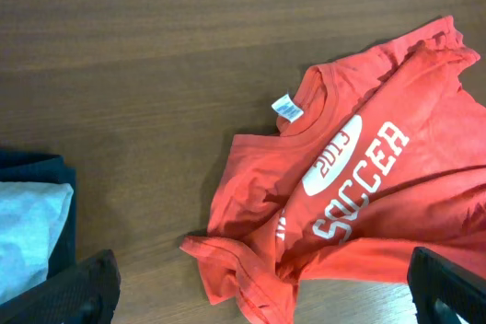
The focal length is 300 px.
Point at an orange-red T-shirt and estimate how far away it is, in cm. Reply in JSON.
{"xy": [397, 171], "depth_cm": 45.5}
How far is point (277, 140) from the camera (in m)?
0.404
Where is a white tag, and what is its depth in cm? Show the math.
Pixel: (284, 107)
Opposite edges: (279, 99), (296, 119)
Apparent span = √((296 − 279)² + (119 − 99)²) = 26 px
Real span ≈ 3.7 cm
Distance = focal length × real span ÷ apparent span = 300 × 3.7 ÷ 26 = 42.7 cm
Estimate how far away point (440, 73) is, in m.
0.499
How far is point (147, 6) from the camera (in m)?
0.433
